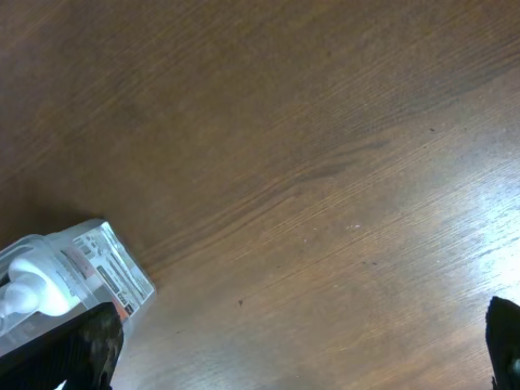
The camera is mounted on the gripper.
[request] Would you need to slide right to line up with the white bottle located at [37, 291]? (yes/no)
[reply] No.
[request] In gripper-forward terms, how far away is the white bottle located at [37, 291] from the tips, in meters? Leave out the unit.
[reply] 0.15
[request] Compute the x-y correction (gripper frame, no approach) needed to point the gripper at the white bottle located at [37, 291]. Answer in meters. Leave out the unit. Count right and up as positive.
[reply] (-0.21, -0.12)
